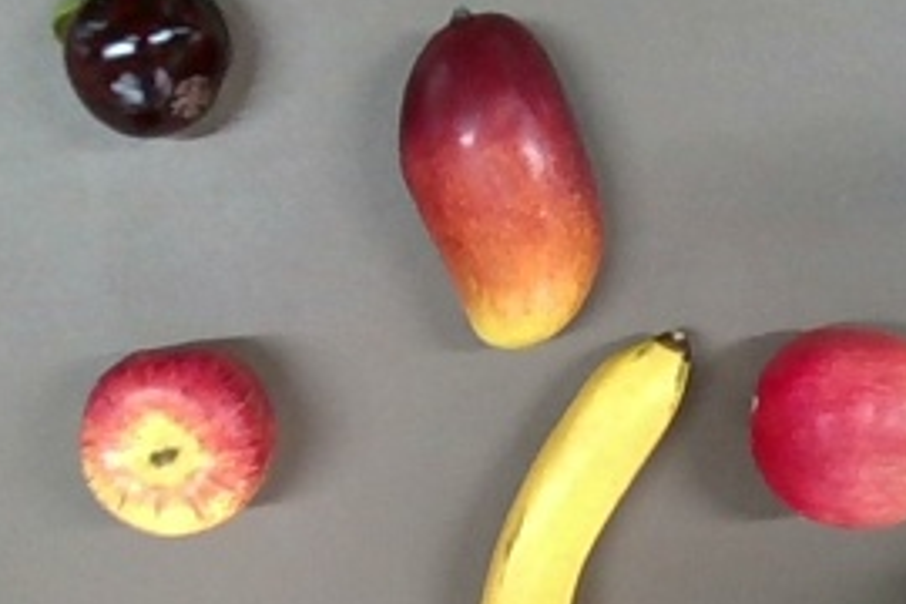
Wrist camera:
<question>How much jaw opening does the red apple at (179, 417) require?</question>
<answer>Roughly 6.9 centimeters.</answer>
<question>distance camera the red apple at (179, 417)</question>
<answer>Roughly 46.9 centimeters.</answer>
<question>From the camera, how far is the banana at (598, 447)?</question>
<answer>Roughly 49.8 centimeters.</answer>
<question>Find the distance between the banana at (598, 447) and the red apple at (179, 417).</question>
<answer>Roughly 15.6 centimeters.</answer>
